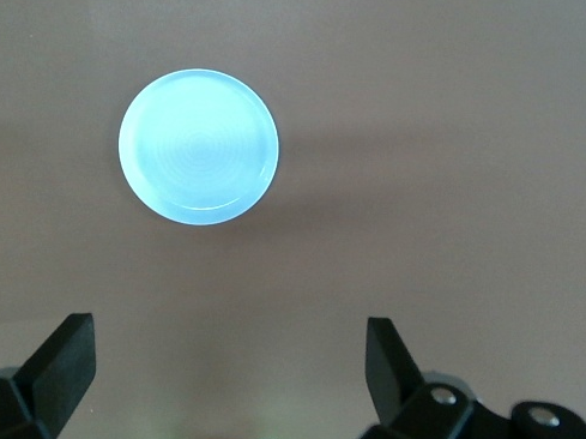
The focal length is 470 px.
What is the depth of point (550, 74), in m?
0.552
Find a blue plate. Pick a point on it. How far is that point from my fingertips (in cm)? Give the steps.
Where the fingertips would meet: pixel (234, 328), depth ~ 16.4 cm
Blue plate: pixel (197, 145), depth ~ 54.9 cm
Forward = object depth - fingertip depth = 54.9 - 16.4 = 38.5 cm
Right of the fingertips ~ -7.0 cm
Down from the fingertips ~ -7.5 cm
Straight-line distance = sqrt(forward**2 + right**2 + down**2) = sqrt(38.5**2 + (-7.0)**2 + (-7.5)**2) = 39.8 cm
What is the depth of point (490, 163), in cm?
57.4
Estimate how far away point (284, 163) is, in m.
0.563
